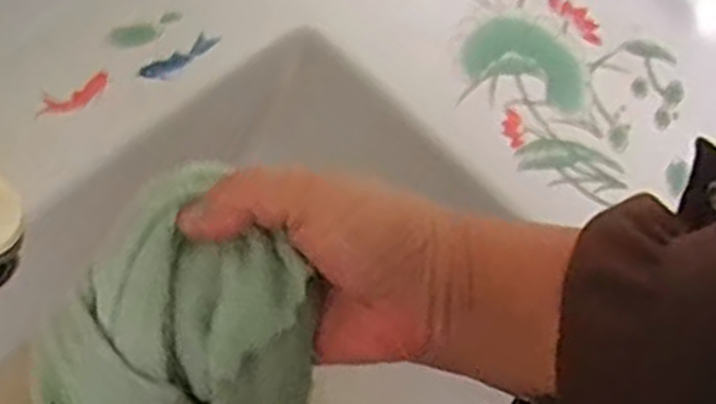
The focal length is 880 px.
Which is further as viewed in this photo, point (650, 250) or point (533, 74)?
point (533, 74)

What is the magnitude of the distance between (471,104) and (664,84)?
0.11 meters

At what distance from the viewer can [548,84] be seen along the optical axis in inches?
21.01

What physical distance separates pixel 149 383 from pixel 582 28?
1.127 feet

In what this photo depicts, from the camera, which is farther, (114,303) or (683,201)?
(683,201)

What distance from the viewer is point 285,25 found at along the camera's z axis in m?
0.53

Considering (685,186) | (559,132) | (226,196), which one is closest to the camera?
(226,196)

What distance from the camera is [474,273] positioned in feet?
1.08

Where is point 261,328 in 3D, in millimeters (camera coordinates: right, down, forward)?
(-36, 47, 328)

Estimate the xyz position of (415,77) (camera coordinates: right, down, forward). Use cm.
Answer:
(3.1, -7.1, 52.2)

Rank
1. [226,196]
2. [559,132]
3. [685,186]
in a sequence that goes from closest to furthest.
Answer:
[226,196]
[685,186]
[559,132]

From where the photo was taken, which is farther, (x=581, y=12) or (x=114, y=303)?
(x=581, y=12)

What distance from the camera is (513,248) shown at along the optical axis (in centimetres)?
32.8

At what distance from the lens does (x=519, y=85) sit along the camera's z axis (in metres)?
0.53

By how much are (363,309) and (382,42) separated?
232 mm

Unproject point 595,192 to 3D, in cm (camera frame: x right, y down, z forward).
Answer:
(12.6, -0.4, 50.6)

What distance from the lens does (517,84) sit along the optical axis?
52.7 centimetres

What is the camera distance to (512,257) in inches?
12.89

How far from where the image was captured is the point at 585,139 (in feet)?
1.70

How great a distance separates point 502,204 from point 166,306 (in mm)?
229

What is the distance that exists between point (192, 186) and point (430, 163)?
0.683ft

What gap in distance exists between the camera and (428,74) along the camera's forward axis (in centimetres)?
52.4

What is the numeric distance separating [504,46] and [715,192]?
20.8cm
